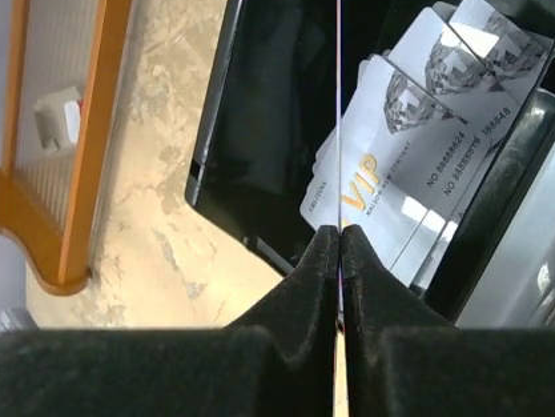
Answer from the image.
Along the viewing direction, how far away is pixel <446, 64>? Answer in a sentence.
By my estimate, pixel <446, 64> is 17.6 centimeters from the camera.
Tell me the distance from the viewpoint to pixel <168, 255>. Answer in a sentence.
In camera coordinates, pixel <168, 255> has a depth of 40.6 centimeters.
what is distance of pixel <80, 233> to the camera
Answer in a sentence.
Pixel <80, 233> appears at a camera distance of 47.6 centimeters.
